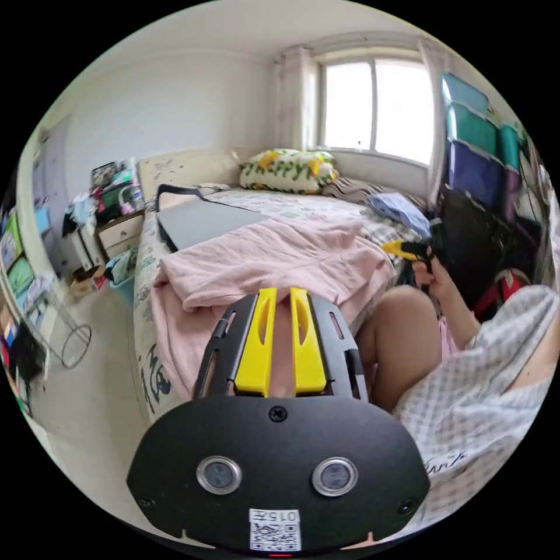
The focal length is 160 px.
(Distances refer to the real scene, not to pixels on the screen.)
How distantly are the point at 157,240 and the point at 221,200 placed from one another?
0.843m

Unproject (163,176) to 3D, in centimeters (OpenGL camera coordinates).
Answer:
(-147.4, 134.5, -142.7)

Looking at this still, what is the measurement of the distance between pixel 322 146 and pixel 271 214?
5.927 feet

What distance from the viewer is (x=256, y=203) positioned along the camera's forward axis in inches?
42.05

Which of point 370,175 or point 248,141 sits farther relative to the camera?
point 248,141

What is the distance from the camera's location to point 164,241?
57.3 centimetres

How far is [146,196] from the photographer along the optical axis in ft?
4.545

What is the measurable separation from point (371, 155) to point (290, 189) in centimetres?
99.4

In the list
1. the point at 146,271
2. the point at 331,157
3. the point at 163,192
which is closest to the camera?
the point at 146,271

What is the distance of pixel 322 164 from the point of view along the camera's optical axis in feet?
4.414

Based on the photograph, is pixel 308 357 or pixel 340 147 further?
pixel 340 147

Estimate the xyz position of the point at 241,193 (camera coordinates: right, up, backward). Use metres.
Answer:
(-0.421, 0.962, -1.531)

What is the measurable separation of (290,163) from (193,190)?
105.6 cm

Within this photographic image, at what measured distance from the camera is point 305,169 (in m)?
1.337

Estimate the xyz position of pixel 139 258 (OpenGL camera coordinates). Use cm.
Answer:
(-56.9, 10.5, -50.1)

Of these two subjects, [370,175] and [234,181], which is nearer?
[370,175]

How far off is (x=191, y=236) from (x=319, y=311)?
0.617 metres

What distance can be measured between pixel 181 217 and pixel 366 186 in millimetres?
1564

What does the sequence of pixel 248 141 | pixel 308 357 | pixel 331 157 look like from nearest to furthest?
pixel 308 357 → pixel 331 157 → pixel 248 141

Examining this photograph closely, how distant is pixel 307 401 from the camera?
4.9 centimetres

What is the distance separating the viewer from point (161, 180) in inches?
56.35

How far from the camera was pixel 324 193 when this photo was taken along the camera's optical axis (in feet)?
4.973

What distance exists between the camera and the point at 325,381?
0.200ft
